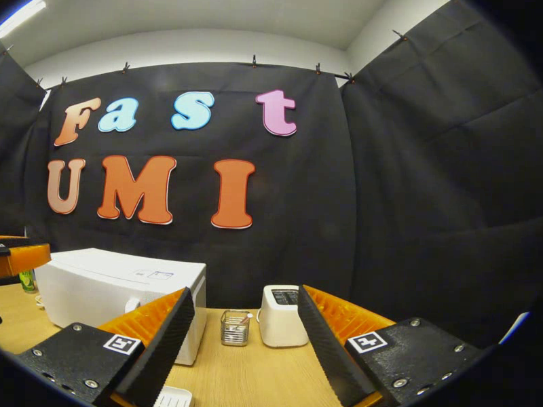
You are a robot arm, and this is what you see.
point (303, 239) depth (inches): 32
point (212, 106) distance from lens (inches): 32
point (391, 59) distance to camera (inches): 27
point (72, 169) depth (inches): 26
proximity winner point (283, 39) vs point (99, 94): point (99, 94)
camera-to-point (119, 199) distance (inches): 27
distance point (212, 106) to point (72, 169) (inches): 29
